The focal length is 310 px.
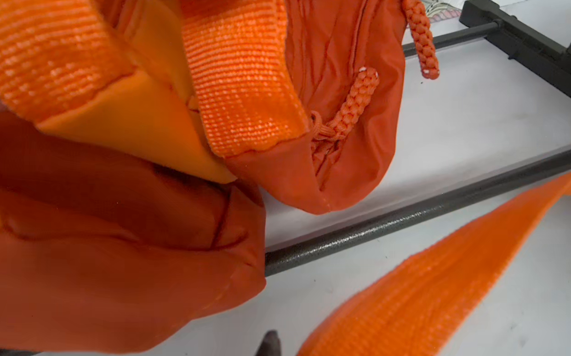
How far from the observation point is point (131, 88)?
70 mm

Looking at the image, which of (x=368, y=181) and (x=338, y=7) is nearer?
(x=368, y=181)

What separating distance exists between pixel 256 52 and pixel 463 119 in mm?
258

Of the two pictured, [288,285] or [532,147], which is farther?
[532,147]

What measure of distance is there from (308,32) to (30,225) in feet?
0.572

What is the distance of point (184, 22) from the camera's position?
0.074 m

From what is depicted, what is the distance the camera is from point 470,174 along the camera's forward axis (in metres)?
0.230

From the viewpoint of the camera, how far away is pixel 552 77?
281 mm

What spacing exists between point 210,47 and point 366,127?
4.71 inches

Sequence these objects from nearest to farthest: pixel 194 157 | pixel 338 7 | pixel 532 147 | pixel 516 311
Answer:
1. pixel 194 157
2. pixel 516 311
3. pixel 338 7
4. pixel 532 147

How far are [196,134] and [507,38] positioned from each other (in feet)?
1.241

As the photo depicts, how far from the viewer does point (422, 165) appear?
24.0 centimetres

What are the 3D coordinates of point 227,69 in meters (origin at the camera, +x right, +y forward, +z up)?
(-0.014, 0.077, 0.025)

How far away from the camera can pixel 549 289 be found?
0.170 m

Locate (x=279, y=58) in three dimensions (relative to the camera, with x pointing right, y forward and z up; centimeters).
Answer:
(-0.1, 7.4, 2.7)

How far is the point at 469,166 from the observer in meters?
0.235

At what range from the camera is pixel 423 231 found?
0.204 m
